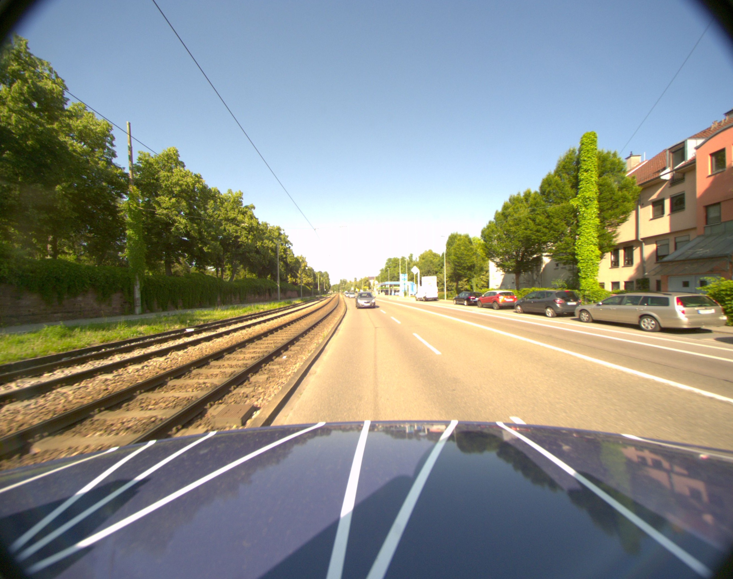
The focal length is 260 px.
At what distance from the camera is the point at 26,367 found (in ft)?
18.9

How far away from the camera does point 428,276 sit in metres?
67.3

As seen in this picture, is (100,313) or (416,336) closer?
(416,336)

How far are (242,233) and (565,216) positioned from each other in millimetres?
35640

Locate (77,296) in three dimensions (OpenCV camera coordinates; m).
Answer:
(-15.39, 0.23, 13.67)

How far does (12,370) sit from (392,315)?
15.0m

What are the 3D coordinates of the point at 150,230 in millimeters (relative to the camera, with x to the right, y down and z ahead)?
(-19947, -5642, 23636)

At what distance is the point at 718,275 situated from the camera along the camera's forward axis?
12.2 m

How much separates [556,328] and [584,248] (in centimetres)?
888

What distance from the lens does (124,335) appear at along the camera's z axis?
8960 mm

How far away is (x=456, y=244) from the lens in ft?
115

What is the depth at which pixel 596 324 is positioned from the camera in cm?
1285

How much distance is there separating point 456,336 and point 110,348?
1098cm

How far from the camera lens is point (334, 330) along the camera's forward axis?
10825 millimetres

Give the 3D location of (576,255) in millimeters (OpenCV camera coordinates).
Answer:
(14538, -2558, 17964)

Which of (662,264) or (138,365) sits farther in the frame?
(662,264)

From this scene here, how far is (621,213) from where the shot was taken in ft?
53.4

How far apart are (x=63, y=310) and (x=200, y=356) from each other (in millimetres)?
12454

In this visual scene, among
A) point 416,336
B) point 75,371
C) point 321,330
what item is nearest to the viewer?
point 75,371

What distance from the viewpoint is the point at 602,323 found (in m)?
11.9

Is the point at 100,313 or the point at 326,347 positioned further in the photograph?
the point at 100,313

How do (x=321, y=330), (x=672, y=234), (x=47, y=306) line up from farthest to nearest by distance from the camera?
(x=672, y=234) > (x=47, y=306) > (x=321, y=330)

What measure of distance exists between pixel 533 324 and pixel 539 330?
2.33 m
